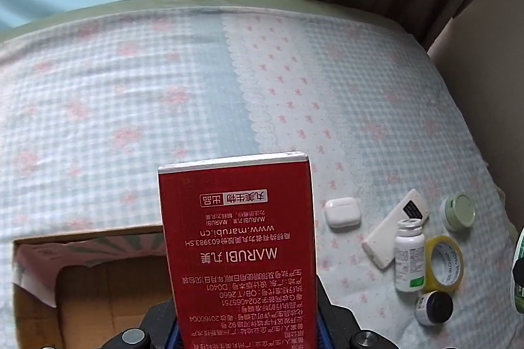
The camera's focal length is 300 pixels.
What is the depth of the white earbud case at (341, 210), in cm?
44.5
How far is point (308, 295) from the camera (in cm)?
7.9
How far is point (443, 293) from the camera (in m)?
0.39
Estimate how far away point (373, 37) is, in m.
0.63
